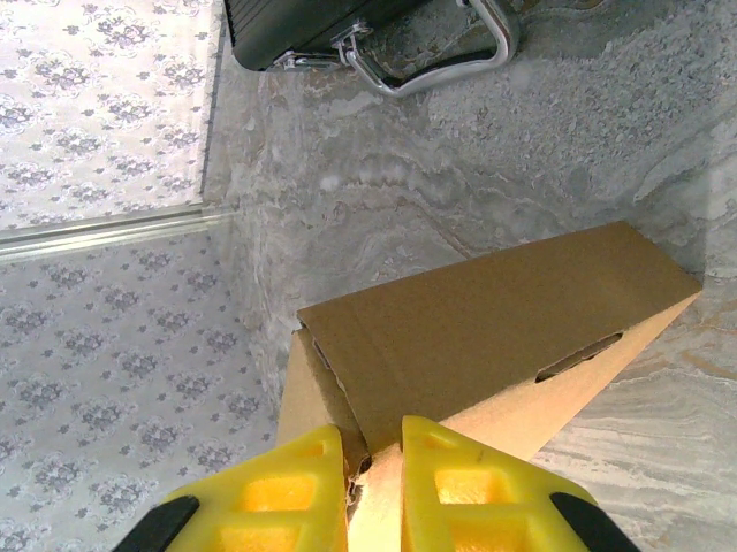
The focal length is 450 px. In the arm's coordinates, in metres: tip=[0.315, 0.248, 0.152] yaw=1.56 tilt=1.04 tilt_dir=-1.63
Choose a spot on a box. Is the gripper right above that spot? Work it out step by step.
Box: at (495, 345)
Spot straight below the gripper: (534, 374)
Offset right in the image: about -0.005 m
Offset up in the image: about 0.008 m
Image right, in the arm's axes = (cos(yaw), sin(yaw)) = (cos(1.56), sin(1.56)) = (0.011, 1.000)
Image up, in the arm's axes = (-sin(yaw), cos(yaw)) = (-1.000, 0.011)
Move = offset right * image right + offset up * image up = -0.005 * (0.011, 1.000) + 0.008 * (-1.000, 0.011) = (-0.008, -0.005) m
Target = tip + move = (0.315, 0.248) + (-0.008, -0.005) = (0.307, 0.243) m
Distance to move = sqrt((-0.008)^2 + (-0.005)^2) = 0.009 m
Lined up (within 0.02 m)? 0.009 < 0.02, so yes
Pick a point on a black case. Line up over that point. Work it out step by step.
Black case: at (267, 28)
Spot straight below the gripper: (534, 374)
Offset right in the image: about -0.215 m
Offset up in the image: about 0.103 m
Image right, in the arm's axes = (cos(yaw), sin(yaw)) = (cos(1.56), sin(1.56)) = (0.011, 1.000)
Image up, in the arm's axes = (-sin(yaw), cos(yaw)) = (-1.000, 0.011)
Move = offset right * image right + offset up * image up = -0.215 * (0.011, 1.000) + 0.103 * (-1.000, 0.011) = (-0.105, -0.214) m
Target = tip + move = (0.315, 0.248) + (-0.105, -0.214) = (0.210, 0.034) m
Distance to move = sqrt((-0.105)^2 + (-0.214)^2) = 0.238 m
Lined up already (within 0.02 m)? 0.238 >= 0.02, so no
